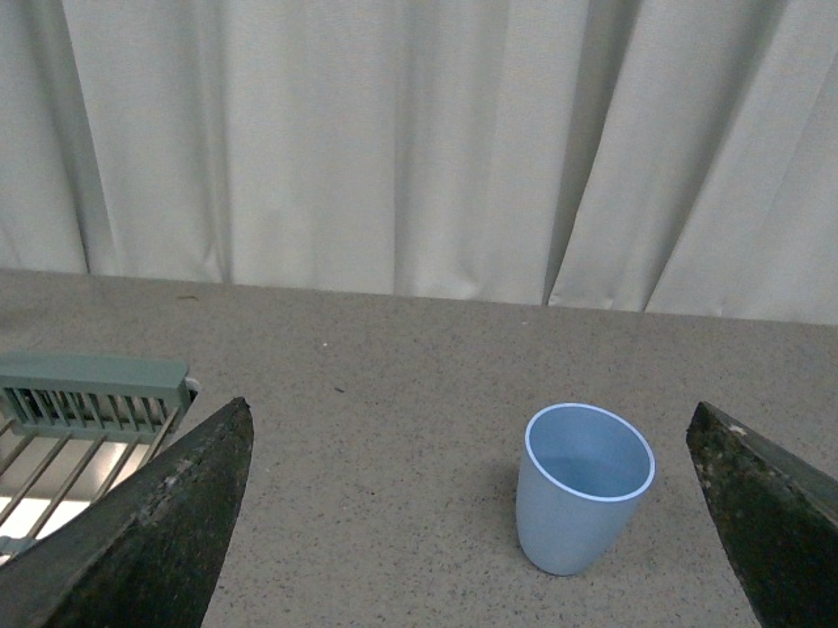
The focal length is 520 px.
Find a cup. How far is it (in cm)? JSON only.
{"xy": [585, 471], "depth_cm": 37.4}
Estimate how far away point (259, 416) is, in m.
0.472
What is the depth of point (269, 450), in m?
0.439
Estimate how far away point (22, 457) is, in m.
0.468
